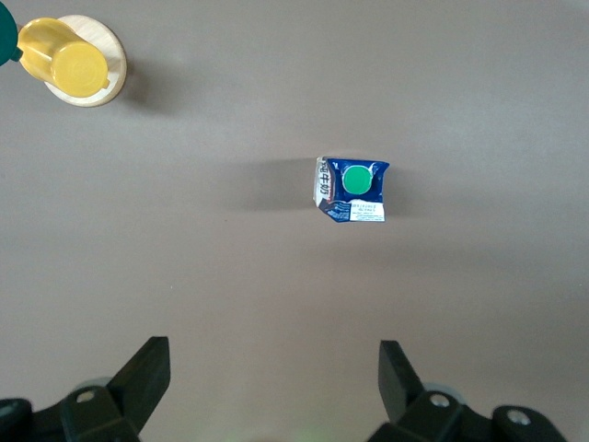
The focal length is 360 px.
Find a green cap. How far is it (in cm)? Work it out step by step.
Pixel: (356, 179)
Edges: (342, 180), (372, 180)
Size in the image = 372 - 342 = 30 px
Real size ~ 3.2 cm
Distance from the camera = focal length * real size / size in the image = 360 * 3.2 / 30 = 38.4 cm
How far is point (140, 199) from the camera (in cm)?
59.4
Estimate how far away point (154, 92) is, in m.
0.56
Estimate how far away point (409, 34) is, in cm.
55.5
